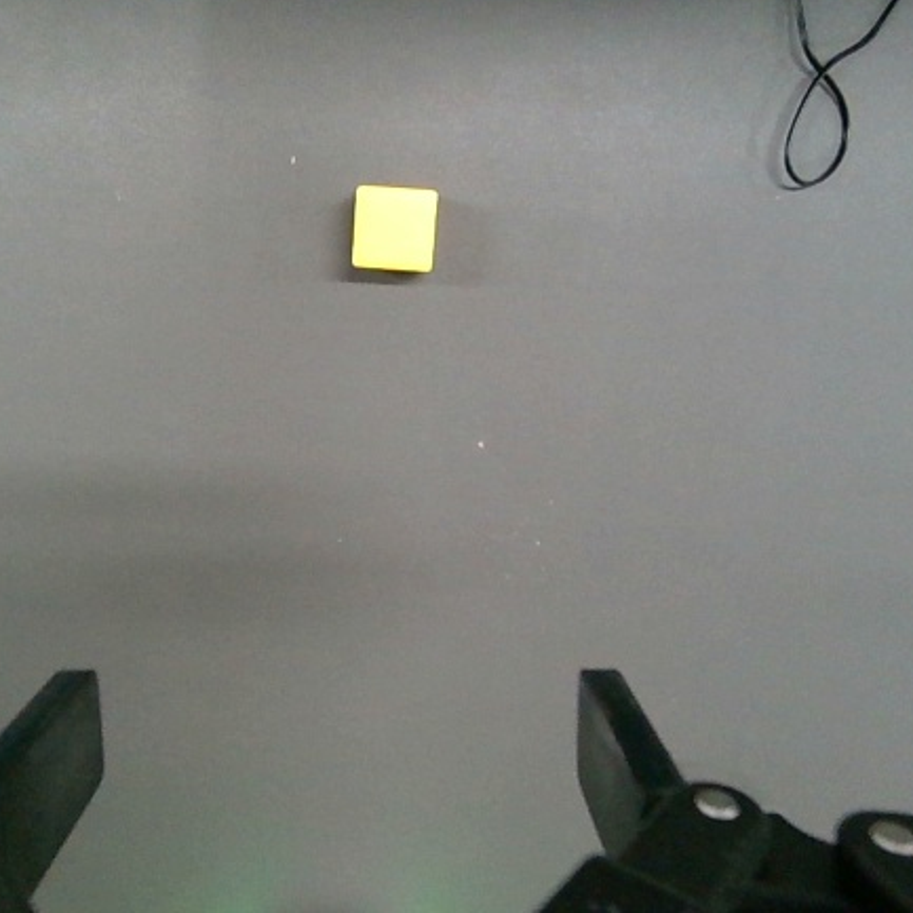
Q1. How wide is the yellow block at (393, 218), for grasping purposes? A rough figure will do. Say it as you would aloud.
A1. Five centimetres.

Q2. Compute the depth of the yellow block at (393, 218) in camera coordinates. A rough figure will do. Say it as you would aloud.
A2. Fifty-one centimetres.

